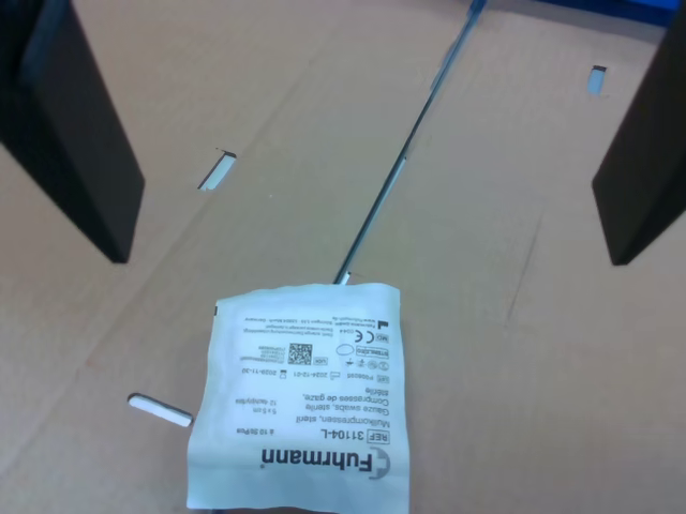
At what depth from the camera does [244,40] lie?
407 mm

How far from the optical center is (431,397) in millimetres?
257

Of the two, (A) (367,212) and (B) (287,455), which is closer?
(B) (287,455)

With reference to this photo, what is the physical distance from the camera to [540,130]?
0.360 metres

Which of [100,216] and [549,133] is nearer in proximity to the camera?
[100,216]

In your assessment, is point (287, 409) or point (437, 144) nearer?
point (287, 409)

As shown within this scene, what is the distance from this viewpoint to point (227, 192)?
0.326m

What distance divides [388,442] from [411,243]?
0.113m

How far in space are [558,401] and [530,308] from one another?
0.142 ft

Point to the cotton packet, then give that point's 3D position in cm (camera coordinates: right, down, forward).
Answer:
(299,424), at (-1.5, 5.6, 22.0)

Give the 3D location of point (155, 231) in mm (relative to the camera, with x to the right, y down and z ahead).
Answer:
(-88, -11, 308)

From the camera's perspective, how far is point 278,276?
29.3 centimetres

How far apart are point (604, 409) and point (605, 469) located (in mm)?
24

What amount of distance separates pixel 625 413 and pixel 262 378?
0.457 ft

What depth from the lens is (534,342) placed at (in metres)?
0.274

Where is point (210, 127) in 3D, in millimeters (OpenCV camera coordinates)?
(-72, -68, 355)

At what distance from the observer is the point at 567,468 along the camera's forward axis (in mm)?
241

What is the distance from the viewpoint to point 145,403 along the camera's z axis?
25.3 centimetres
